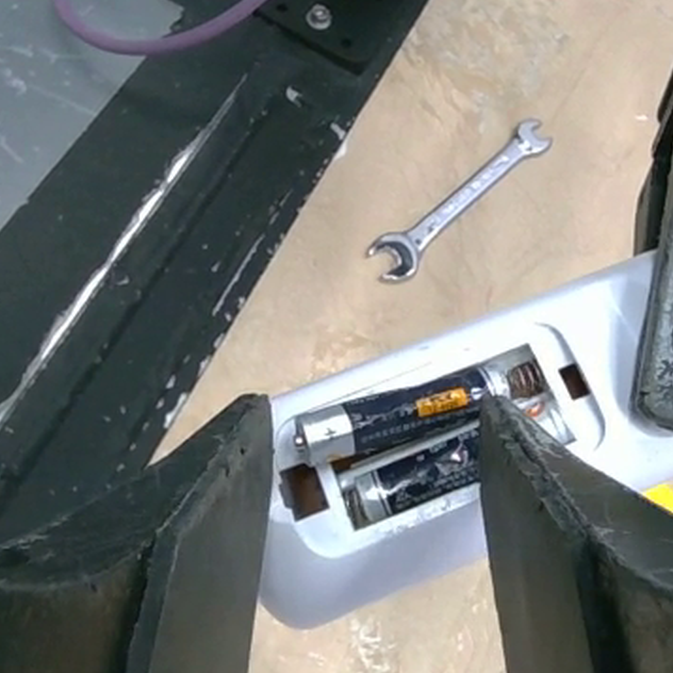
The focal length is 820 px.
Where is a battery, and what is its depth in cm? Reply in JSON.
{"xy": [374, 423], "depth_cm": 15.5}
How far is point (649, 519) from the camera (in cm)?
8.6
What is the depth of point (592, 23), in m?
0.506
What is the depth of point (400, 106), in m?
0.445
